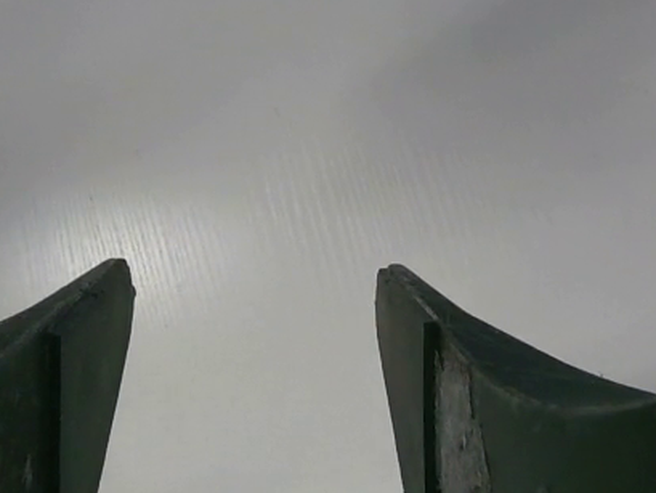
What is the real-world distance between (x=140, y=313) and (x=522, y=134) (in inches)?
8.27

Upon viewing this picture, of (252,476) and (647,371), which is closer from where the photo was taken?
(647,371)

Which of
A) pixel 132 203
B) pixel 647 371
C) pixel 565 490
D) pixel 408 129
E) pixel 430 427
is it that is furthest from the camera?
pixel 132 203

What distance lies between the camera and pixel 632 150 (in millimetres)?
281

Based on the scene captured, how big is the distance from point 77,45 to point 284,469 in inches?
10.36

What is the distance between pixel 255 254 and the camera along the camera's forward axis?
0.32m

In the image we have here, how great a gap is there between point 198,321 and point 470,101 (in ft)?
0.57

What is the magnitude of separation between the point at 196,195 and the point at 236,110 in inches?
1.96

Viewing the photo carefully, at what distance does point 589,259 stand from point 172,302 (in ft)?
0.66

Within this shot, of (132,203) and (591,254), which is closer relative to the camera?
(591,254)

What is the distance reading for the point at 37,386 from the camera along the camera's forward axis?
0.09 metres

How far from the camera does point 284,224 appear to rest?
316 millimetres

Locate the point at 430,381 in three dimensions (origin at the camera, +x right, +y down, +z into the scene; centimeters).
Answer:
(1.7, 2.3, 11.0)

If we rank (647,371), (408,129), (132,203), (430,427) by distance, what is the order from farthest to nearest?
(132,203) → (408,129) → (647,371) → (430,427)

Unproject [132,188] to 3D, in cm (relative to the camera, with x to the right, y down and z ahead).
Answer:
(-10.8, -3.2, 33.8)

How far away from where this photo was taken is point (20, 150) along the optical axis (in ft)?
1.18

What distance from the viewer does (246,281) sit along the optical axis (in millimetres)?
317

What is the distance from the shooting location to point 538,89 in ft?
0.96

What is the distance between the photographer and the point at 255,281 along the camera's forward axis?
0.32 m

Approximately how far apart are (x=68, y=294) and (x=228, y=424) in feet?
0.70

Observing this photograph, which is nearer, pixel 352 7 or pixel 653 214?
pixel 653 214

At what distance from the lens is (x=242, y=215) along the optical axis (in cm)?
32.1

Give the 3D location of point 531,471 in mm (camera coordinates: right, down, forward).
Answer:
(22, 24, 71)
